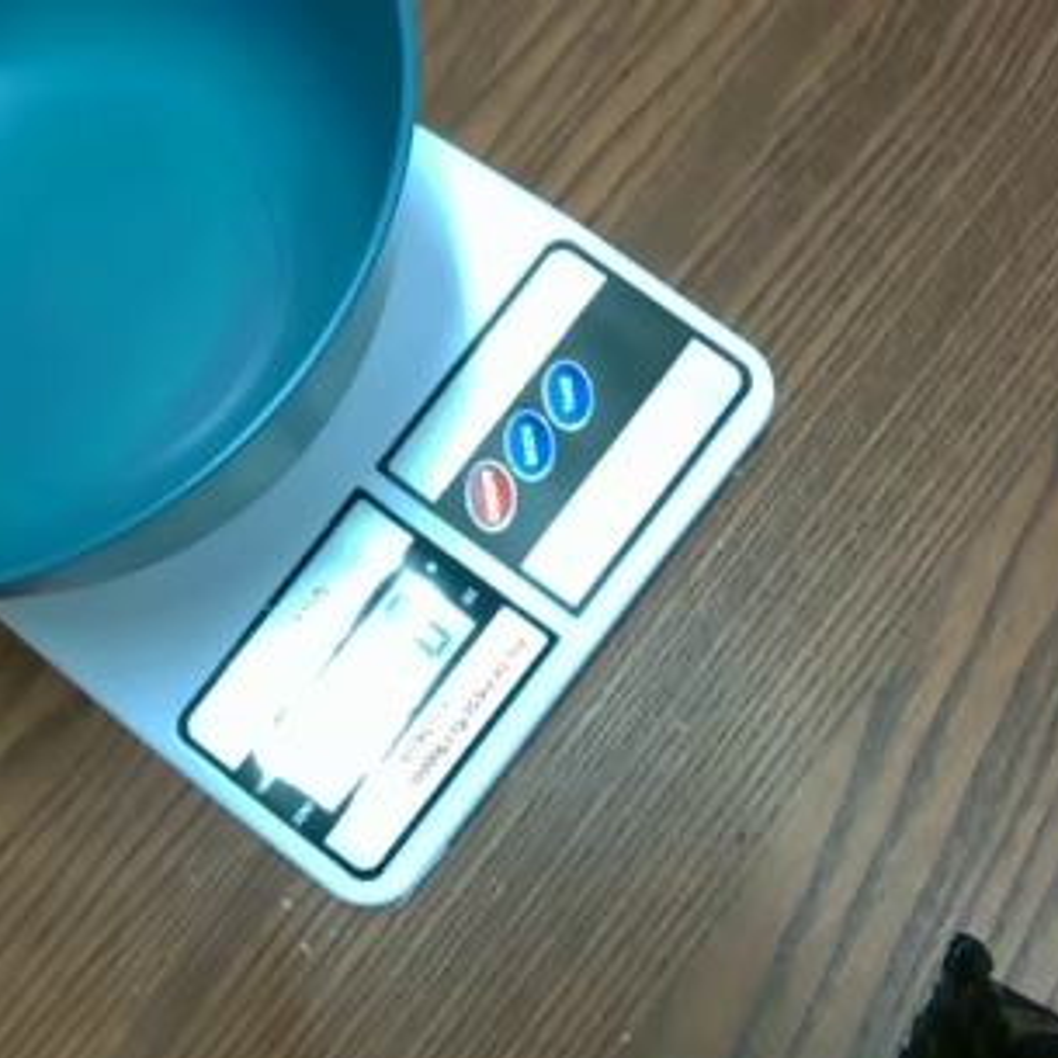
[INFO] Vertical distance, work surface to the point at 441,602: 1.8 centimetres
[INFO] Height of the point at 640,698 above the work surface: 0.0 centimetres
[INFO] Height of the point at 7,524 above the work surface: 3.2 centimetres
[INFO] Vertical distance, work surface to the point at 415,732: 1.7 centimetres
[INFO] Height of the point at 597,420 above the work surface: 1.8 centimetres
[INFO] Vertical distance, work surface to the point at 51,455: 2.8 centimetres
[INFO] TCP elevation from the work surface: 16.1 centimetres
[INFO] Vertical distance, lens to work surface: 26.0 centimetres
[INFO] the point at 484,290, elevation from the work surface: 2.2 centimetres
